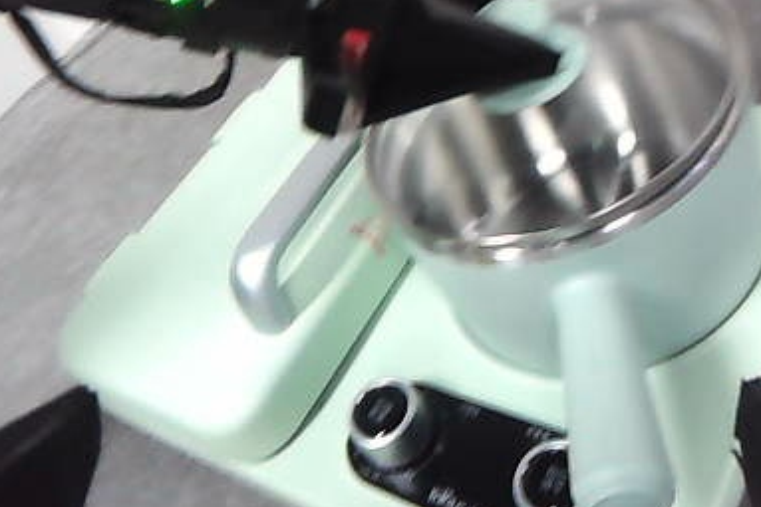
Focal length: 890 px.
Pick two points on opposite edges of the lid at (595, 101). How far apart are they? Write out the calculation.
Real size ≈ 15.5 cm
Endpoints: (370, 177), (745, 52)
Size in pixels = √((745 - 370)² + (177 - 52)²) = 395 px
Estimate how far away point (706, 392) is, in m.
0.349
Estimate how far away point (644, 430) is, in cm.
28.2
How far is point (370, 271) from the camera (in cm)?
44.1
